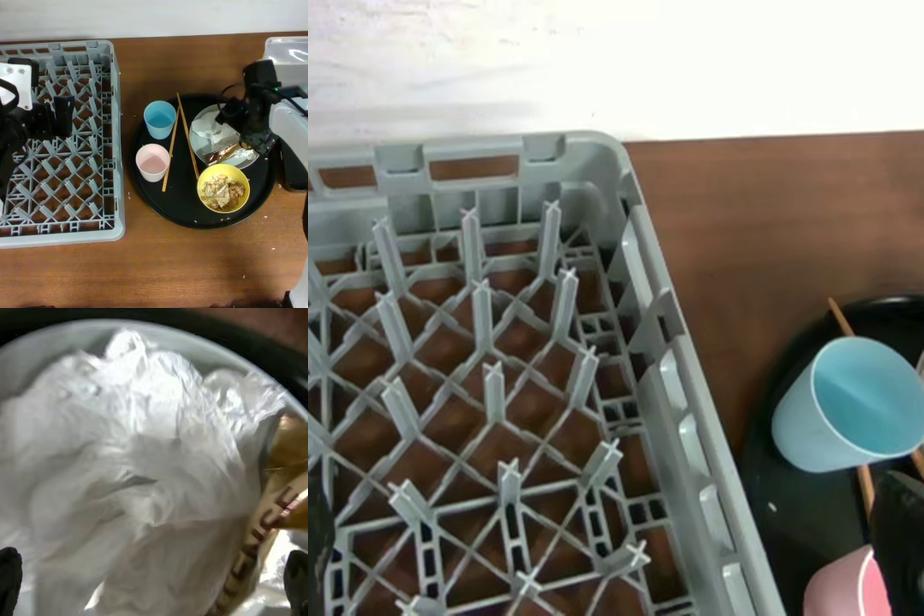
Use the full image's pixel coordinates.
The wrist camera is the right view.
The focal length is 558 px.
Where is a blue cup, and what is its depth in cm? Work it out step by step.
Location: (854, 403)
Opposite edges: (832, 340), (860, 465)
Size in pixels = √((860 − 832)² + (465 − 340)²) = 128 px
True size ≈ 7.6 cm
Depth = focal length × true size ÷ size in pixels = 558 × 7.6 ÷ 128 = 33.1 cm
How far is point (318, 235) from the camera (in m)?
0.401
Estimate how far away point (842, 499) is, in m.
0.387
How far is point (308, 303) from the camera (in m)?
0.388
